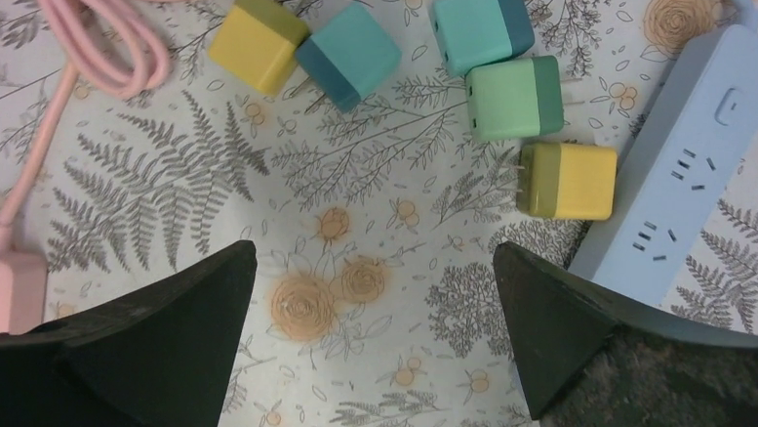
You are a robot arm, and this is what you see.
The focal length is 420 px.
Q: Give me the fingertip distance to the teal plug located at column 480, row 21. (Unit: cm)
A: around 14.2 centimeters
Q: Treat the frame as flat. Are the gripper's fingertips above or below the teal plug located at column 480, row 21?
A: below
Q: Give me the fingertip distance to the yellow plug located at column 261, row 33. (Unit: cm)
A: around 14.2 centimeters
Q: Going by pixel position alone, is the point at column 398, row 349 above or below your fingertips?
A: below
